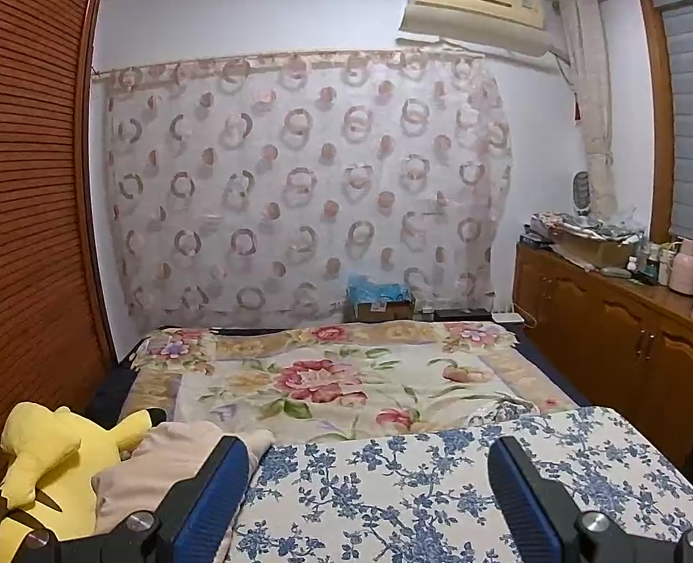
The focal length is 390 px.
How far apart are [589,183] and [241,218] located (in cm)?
195.3

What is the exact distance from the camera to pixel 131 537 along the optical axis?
6.4cm

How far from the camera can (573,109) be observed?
6.789ft

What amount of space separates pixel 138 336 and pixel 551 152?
9.095ft

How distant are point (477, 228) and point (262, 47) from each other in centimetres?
160.7

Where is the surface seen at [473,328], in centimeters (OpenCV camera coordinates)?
(52.2, 18.5, 155.1)

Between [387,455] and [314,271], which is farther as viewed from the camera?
[314,271]

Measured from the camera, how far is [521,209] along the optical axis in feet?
7.244

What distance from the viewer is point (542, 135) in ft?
6.924

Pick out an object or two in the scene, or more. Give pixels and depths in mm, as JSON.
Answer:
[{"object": "flowered blanket", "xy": [346, 376], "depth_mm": 1187}, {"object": "beige folded cloth", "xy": [168, 465], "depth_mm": 352}, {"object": "yellow plush toy", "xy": [41, 465], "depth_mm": 424}, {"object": "blue-flowered white sheet", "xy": [378, 554], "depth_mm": 293}, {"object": "wooden cabinet", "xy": [632, 344], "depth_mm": 1309}]

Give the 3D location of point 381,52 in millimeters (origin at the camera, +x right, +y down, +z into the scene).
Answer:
(173, -1299, 1930)

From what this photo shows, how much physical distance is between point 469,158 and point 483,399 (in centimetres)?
154.1

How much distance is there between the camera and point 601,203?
1821 mm

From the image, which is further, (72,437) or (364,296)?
(364,296)

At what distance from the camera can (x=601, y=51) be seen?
1.626 metres

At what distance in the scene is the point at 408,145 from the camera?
2.074 m

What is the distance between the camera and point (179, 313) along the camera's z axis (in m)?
2.133

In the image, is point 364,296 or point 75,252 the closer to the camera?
point 75,252
